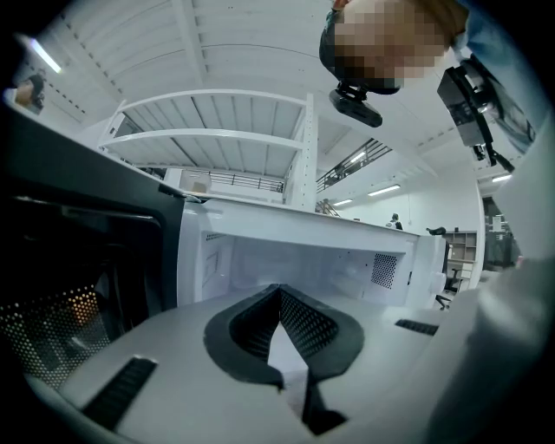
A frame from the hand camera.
How far into the scene is the spot at (290, 209), counting from the camera in cm?
=> That's 11.6 centimeters.
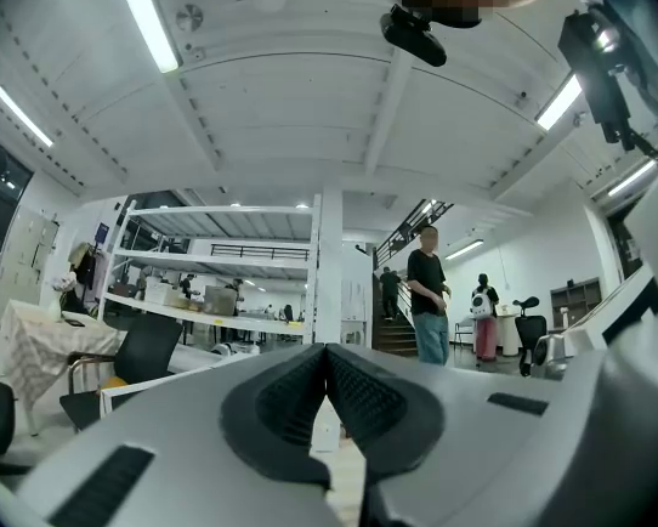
How far into the scene is the spot at (165, 284), counting from the camera in cm?
=> That's 140.7 centimeters.
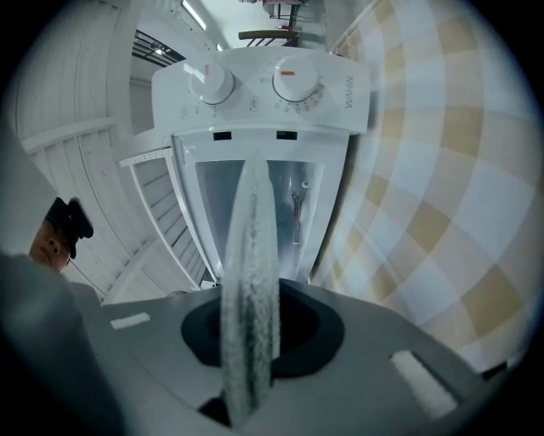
How far into the scene is the spot at (342, 144), counting from the camera in cm?
=> That's 13.8 centimeters.
